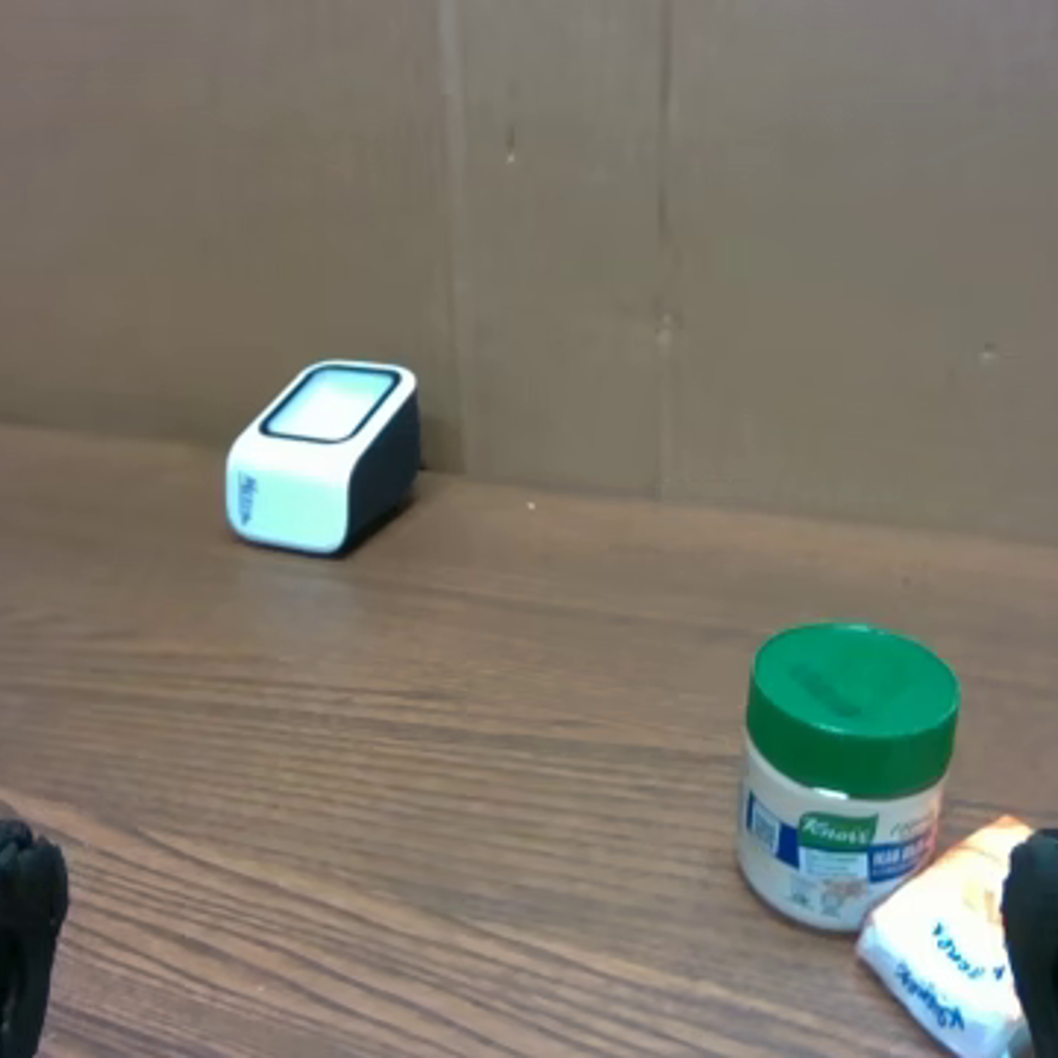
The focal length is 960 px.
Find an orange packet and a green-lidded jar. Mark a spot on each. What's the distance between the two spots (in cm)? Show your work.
Orange packet: pixel (959, 938), depth ≈ 28.1 cm
Green-lidded jar: pixel (847, 771), depth ≈ 28.8 cm
Offset in the image plane ≈ 5.8 cm
Depth offset = 28.8 - 28.1 = 0.7 cm
Total distance = sqrt(offset in the image plane^2 + depth offset^2) = sqrt(5.8^2 + 0.7^2) = 5.8 cm
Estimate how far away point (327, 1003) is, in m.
0.297
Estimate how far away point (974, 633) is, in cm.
48.9
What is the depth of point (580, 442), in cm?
66.2
